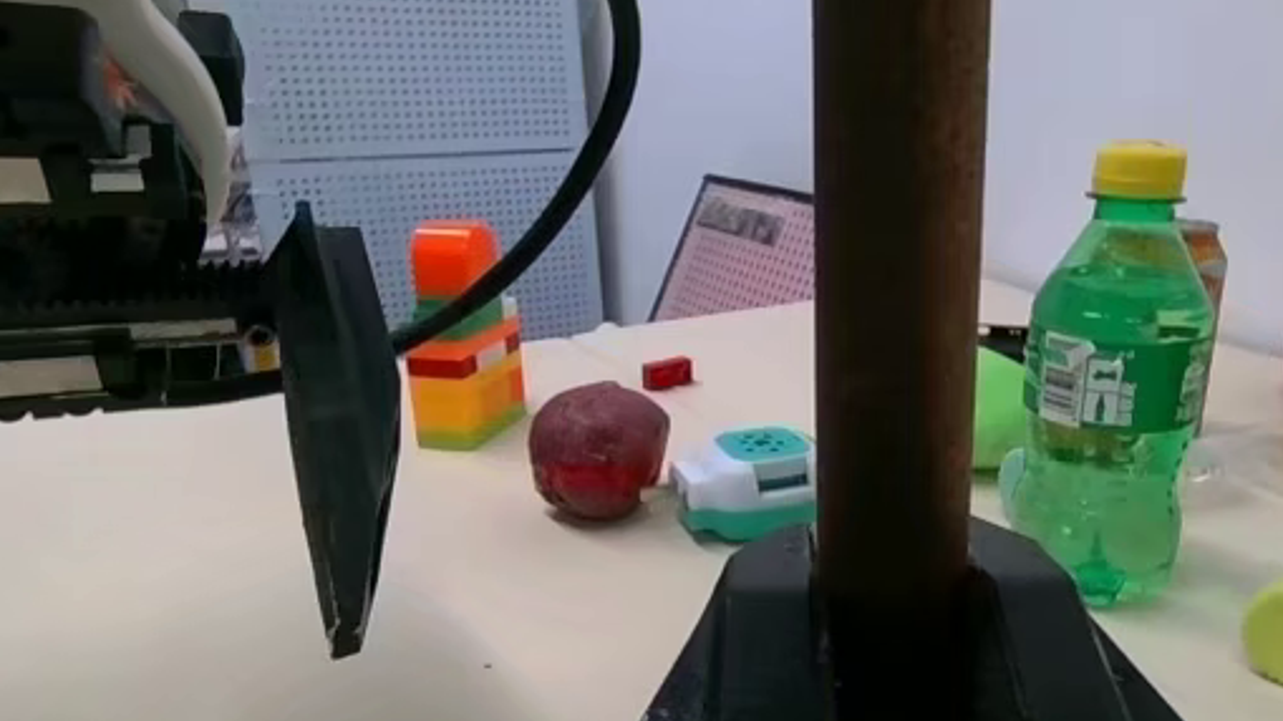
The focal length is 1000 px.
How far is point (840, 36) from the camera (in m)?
0.069
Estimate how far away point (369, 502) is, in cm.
13.5
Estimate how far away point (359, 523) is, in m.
0.134
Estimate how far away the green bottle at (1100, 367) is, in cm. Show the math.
Physical size ≈ 6.1 cm
Endpoints: (1026, 355), (1204, 386)
Size in the image = √((1204 − 1026)² + (386 − 355)²) = 181 px
Depth = focal length × physical size ÷ size in the image = 1000 × 6.1 ÷ 181 = 33.7 cm
